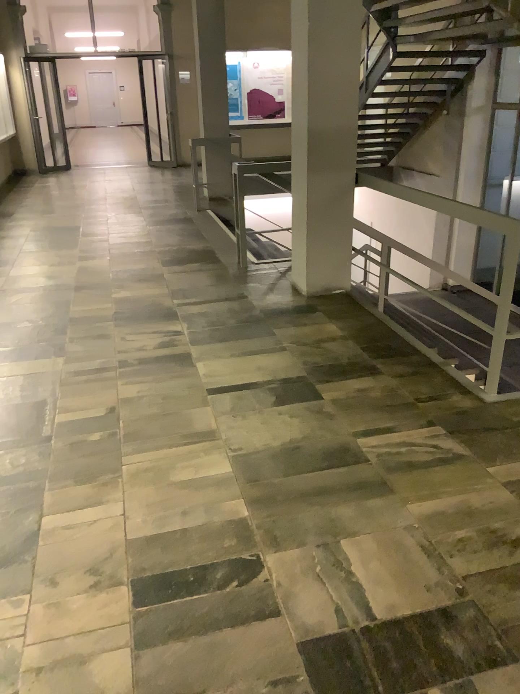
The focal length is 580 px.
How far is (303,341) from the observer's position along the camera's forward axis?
3.66m

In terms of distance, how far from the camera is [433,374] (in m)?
3.18

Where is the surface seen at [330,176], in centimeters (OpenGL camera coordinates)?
(52, 118, -418)

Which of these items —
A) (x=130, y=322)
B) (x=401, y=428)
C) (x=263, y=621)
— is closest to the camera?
(x=263, y=621)

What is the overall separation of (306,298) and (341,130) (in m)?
1.23

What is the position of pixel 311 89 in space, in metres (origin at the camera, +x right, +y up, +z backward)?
(0.35, 1.68, -3.89)

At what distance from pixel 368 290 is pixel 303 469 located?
7.04ft

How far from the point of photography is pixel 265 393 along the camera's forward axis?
3043 mm

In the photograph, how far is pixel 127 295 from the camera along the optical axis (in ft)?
14.9

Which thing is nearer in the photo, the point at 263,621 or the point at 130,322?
the point at 263,621

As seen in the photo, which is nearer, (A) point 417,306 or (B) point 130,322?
(A) point 417,306

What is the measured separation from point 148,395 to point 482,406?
1695 millimetres

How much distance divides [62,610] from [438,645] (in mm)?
1125

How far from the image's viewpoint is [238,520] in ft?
7.00

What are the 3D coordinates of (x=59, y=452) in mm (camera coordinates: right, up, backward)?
(-890, -506, -2578)

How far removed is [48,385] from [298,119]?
2.43 metres

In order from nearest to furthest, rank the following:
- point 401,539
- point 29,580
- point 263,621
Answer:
point 263,621, point 29,580, point 401,539

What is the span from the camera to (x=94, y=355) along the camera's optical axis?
3.52 m

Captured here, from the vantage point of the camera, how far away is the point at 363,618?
67.8 inches

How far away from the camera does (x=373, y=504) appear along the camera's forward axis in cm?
220

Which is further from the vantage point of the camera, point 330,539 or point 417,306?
point 417,306

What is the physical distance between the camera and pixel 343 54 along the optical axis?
3895 mm

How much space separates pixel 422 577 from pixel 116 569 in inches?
39.6
